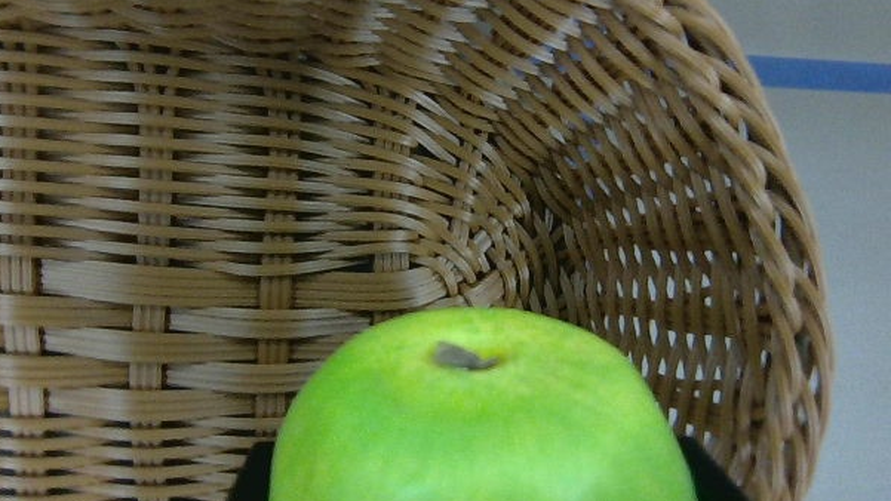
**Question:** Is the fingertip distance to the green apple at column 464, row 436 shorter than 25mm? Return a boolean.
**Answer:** false

